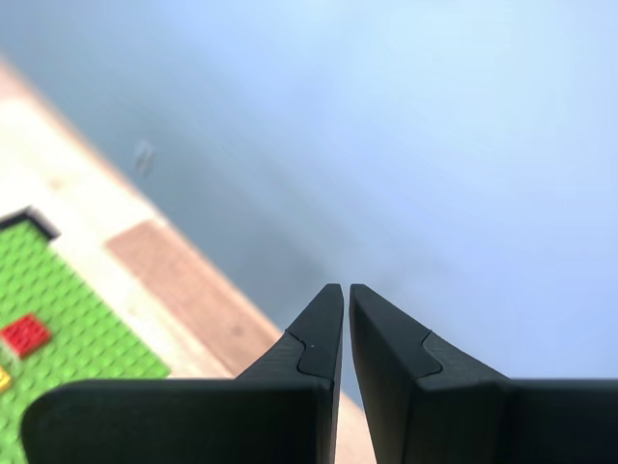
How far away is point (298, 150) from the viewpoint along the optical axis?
3.239 feet

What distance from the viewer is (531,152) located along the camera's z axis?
73.3 cm

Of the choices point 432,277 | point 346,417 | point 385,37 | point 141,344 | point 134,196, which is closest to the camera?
point 141,344

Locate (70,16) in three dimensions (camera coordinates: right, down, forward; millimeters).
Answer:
(-746, -653, 1148)

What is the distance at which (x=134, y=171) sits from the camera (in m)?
1.329

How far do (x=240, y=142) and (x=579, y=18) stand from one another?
78.7 cm

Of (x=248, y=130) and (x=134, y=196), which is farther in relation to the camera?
(x=248, y=130)

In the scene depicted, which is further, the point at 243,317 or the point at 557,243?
the point at 557,243

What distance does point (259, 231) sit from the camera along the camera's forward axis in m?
1.185

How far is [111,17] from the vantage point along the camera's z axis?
106.9cm

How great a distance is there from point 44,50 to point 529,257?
1.613 meters

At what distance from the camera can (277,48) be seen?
0.893 meters

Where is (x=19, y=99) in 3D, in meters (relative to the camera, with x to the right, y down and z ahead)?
(-0.453, -0.204, 0.579)

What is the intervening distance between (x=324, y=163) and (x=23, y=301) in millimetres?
698

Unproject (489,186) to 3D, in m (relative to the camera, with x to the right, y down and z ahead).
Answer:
(0.367, -0.097, 0.801)

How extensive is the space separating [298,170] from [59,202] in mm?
604

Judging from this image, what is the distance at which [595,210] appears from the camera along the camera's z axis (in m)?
0.723

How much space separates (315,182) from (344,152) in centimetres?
12.5

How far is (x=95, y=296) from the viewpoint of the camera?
458 millimetres

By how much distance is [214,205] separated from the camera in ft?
4.024

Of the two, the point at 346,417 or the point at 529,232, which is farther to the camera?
the point at 529,232

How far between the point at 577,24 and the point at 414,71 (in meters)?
0.276

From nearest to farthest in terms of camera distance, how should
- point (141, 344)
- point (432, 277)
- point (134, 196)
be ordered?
point (141, 344) → point (134, 196) → point (432, 277)
